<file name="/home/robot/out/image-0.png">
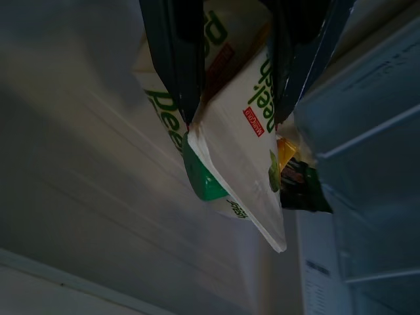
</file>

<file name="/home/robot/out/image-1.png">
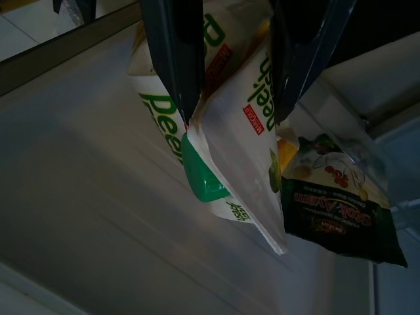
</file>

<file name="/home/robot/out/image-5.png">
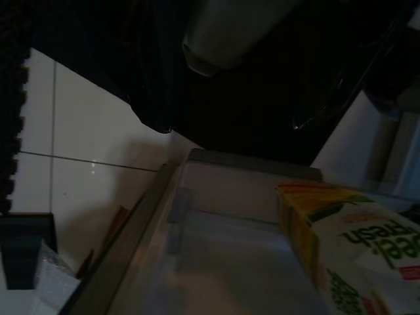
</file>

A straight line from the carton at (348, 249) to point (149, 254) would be fifteen centimetres long.
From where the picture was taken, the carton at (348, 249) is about seventeen centimetres away.
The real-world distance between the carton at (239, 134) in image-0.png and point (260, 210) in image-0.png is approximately three centimetres.
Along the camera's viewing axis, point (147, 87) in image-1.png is eleven centimetres out.
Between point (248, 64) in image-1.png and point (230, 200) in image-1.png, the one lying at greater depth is point (230, 200) in image-1.png.
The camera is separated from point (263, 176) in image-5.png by thirty-two centimetres.
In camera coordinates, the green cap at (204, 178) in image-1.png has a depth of nine centimetres.
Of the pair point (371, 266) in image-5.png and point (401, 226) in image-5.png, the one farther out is point (401, 226) in image-5.png.
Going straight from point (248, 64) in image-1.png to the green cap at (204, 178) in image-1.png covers four centimetres.
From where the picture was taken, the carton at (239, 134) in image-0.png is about eight centimetres away.
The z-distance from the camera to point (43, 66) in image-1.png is twenty-four centimetres.
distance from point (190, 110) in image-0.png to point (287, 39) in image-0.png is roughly four centimetres
